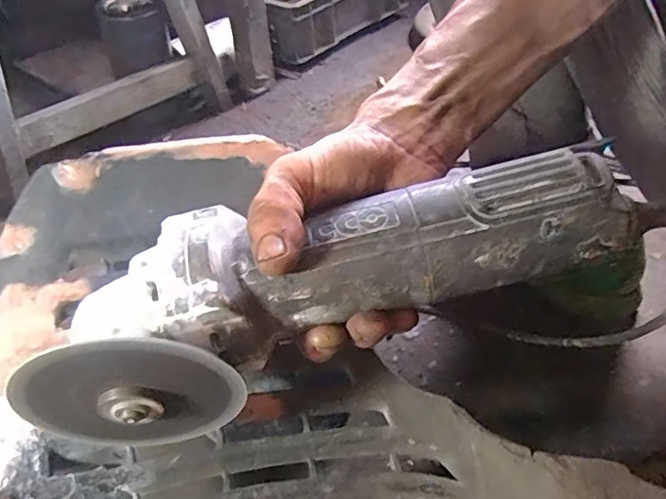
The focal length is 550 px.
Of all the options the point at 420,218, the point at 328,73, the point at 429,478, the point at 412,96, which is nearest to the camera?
the point at 420,218

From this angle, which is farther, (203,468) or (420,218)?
(203,468)

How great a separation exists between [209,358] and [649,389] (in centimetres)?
46.8

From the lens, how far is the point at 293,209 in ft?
0.801

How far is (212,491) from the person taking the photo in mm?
338

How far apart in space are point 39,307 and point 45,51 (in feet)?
3.590

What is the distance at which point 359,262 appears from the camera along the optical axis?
0.244 m

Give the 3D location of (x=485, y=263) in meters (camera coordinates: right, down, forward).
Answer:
(0.065, 0.007, 0.243)

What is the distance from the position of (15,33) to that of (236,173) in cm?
99.4

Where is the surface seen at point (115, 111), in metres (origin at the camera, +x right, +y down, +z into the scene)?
(-0.338, -0.212, 0.854)

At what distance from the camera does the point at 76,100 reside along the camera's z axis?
809 mm

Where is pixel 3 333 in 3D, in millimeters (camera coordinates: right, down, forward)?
(-192, 49, 308)

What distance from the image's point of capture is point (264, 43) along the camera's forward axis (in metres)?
1.022

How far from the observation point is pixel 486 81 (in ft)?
1.020

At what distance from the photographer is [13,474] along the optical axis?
11.35 inches

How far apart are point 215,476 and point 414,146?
0.236 m

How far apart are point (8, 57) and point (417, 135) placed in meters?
1.178

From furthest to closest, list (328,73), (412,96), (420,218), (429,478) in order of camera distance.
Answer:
(328,73)
(429,478)
(412,96)
(420,218)

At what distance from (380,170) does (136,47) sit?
0.760 meters

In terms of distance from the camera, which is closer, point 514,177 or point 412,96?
point 514,177

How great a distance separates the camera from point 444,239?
0.242 meters

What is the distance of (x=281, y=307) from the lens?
250 millimetres

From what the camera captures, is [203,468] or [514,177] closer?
[514,177]
